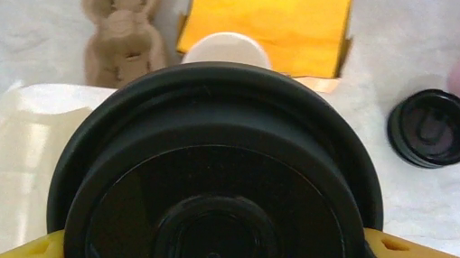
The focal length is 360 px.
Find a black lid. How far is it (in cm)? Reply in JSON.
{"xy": [433, 128], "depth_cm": 41.5}
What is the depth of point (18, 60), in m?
0.541
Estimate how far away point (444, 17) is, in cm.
46.7
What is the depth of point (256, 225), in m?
0.076
